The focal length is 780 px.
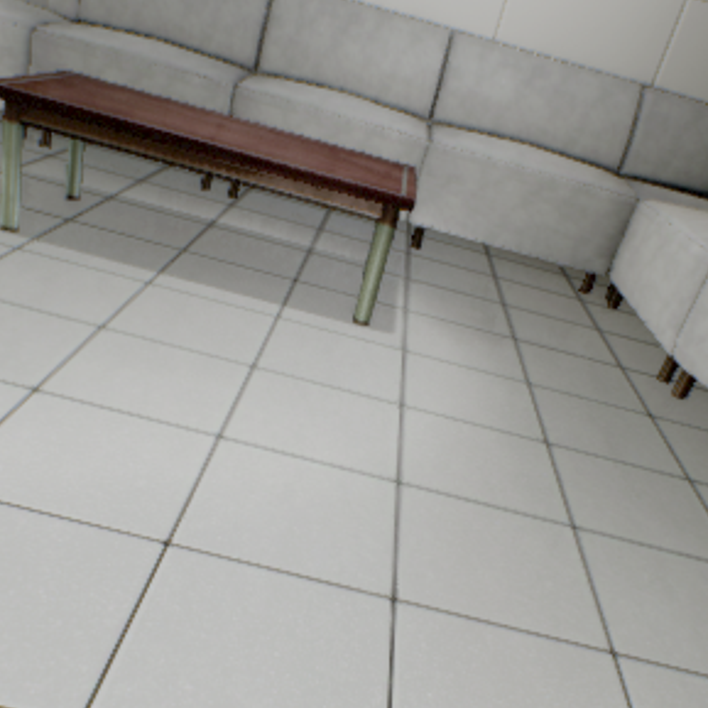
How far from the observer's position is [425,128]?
14.9 feet

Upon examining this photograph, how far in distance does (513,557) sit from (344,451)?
22.1 inches

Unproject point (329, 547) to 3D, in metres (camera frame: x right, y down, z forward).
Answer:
(-0.06, 0.45, 1.76)

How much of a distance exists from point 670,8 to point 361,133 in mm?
2046

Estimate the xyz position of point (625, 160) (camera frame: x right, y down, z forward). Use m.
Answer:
(1.63, -1.13, 4.89)

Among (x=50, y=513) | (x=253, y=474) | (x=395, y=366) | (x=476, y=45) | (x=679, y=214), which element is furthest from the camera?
(x=476, y=45)

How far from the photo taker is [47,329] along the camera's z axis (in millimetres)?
2441

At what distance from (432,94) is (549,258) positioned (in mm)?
1218

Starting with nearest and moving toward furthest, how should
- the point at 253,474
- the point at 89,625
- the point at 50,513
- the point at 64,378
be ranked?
1. the point at 89,625
2. the point at 50,513
3. the point at 253,474
4. the point at 64,378

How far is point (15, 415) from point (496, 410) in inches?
61.1

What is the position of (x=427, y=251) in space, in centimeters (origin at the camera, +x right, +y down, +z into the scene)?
(42, -56, 461)

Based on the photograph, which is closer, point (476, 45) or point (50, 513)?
point (50, 513)

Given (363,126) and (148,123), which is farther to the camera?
(363,126)

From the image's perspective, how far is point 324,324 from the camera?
3089mm

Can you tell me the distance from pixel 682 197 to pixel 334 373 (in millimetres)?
2881

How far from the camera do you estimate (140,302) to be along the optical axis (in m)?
2.83

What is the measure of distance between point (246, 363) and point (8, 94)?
133 centimetres

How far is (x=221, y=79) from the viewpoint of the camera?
4338mm

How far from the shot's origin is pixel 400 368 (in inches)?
113

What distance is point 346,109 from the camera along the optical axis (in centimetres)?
439

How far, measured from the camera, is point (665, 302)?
355cm

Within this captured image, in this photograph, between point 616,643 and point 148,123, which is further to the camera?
point 148,123

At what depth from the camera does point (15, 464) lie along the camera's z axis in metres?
1.76
